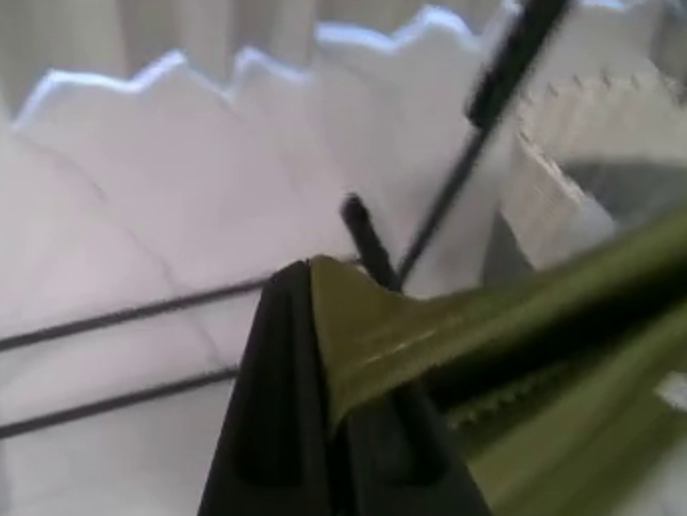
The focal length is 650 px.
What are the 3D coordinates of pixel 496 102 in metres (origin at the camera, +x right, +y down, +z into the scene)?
(0.167, -0.170, 0.755)

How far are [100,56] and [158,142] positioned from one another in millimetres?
202

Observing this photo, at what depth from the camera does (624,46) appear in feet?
5.418

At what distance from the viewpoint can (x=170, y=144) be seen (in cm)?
124.8

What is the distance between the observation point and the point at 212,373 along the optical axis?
102.7 centimetres

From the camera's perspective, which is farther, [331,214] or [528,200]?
[331,214]

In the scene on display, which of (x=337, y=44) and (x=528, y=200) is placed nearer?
(x=528, y=200)

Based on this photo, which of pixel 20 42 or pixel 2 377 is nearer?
pixel 2 377

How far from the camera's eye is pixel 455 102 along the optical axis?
1.447 metres

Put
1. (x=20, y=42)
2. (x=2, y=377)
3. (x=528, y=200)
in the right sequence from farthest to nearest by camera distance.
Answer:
(x=20, y=42)
(x=2, y=377)
(x=528, y=200)

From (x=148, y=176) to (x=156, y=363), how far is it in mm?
380

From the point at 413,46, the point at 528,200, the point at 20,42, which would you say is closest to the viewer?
the point at 528,200

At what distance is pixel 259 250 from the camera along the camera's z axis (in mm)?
1163

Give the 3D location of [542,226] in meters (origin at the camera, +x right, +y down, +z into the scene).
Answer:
(0.232, -0.036, 0.803)

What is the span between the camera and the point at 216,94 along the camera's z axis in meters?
1.333

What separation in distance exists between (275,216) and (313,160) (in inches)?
6.15

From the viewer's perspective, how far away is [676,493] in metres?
1.078

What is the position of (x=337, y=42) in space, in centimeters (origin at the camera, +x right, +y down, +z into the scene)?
(-1.7, -47.2, 146.6)

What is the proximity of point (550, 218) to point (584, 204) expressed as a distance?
0.044 meters

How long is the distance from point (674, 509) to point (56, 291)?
1.064 metres

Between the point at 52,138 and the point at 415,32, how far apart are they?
83.3cm

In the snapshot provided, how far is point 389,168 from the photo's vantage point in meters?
1.317

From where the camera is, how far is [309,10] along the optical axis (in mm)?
1281
